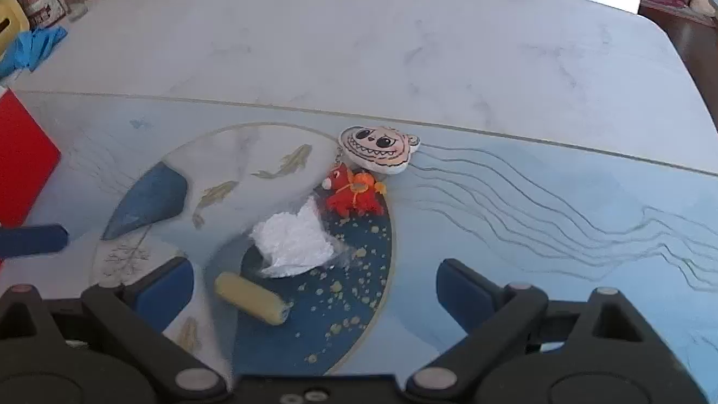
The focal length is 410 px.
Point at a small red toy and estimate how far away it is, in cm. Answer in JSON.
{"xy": [353, 192], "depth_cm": 28.0}
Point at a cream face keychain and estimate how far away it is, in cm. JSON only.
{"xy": [377, 148], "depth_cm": 27.8}
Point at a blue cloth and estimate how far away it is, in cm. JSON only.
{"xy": [33, 45], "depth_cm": 60.5}
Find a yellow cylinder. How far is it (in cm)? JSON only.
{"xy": [252, 298], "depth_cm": 23.8}
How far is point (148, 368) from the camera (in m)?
0.057
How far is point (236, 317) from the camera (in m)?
0.253
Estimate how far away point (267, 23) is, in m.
0.487
